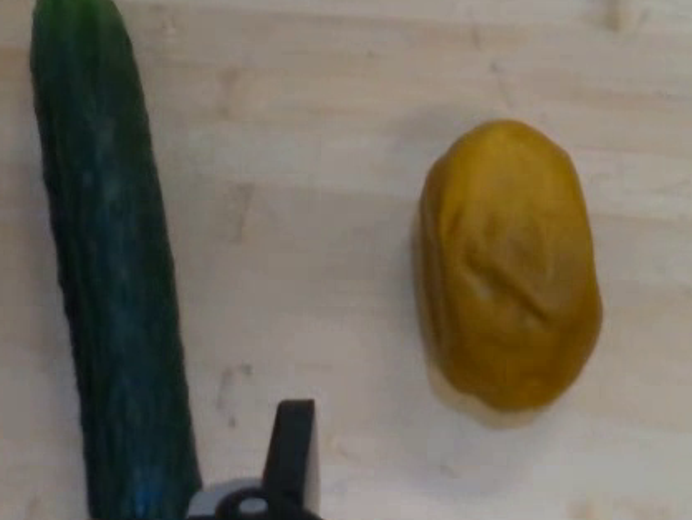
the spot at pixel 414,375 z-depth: 36.2 centimetres
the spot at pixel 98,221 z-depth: 35.9 centimetres
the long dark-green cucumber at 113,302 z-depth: 35.0 centimetres
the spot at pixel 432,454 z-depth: 35.2 centimetres
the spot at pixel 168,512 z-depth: 32.5 centimetres
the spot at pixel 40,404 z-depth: 37.4 centimetres
